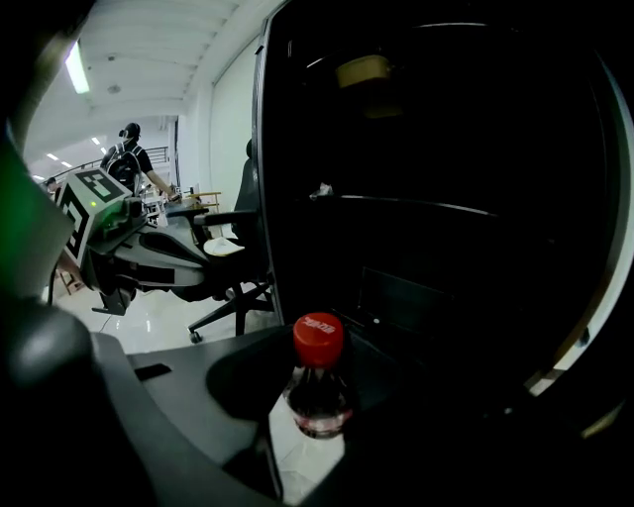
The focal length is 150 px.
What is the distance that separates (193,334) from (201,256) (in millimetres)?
853

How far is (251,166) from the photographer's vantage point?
891mm

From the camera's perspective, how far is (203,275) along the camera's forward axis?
14.7 cm

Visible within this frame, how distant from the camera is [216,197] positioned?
150.6 cm

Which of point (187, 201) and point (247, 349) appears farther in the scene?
point (187, 201)

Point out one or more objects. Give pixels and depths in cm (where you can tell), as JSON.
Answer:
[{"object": "soda bottle", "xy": [317, 399]}, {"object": "red cap", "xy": [317, 340], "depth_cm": 8.0}]

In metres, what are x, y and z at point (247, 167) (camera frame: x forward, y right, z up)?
(0.916, -0.504, 0.611)

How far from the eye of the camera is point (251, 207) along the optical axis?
32.48 inches

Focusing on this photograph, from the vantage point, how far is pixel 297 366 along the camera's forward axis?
8.6cm

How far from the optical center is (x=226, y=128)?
4.260ft

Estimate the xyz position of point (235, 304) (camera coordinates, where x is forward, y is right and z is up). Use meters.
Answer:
(0.748, -0.462, -0.281)

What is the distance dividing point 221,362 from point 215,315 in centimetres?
89.1

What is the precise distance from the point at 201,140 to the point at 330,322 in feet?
9.47

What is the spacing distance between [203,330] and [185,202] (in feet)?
6.04

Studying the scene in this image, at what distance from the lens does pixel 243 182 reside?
91.6cm

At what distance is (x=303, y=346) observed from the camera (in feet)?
0.26

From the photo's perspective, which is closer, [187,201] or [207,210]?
[207,210]

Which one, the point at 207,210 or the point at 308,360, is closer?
the point at 308,360
